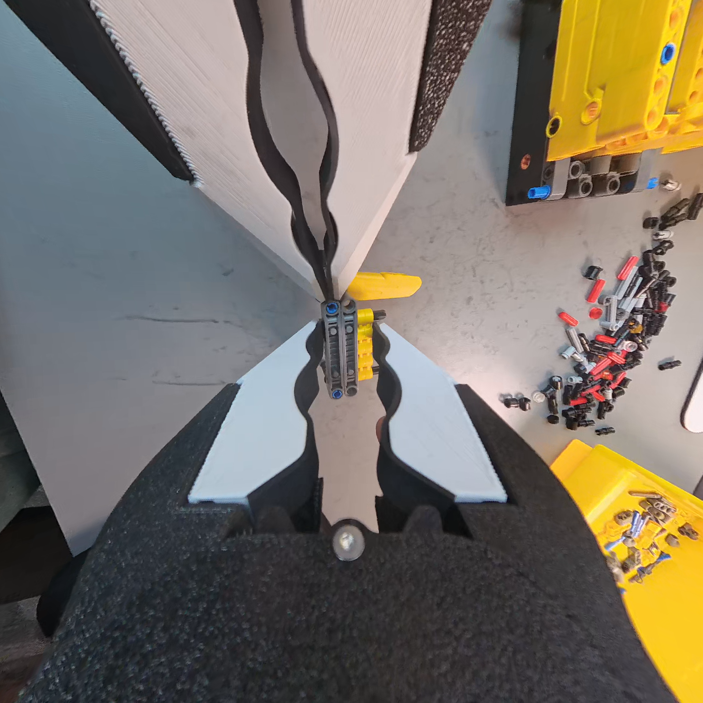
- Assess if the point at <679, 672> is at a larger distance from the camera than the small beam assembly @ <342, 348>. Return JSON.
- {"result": true}
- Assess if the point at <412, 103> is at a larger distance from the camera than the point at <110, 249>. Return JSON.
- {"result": false}
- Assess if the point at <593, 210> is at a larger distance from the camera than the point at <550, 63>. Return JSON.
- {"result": true}
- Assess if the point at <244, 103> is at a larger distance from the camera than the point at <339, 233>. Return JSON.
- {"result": false}
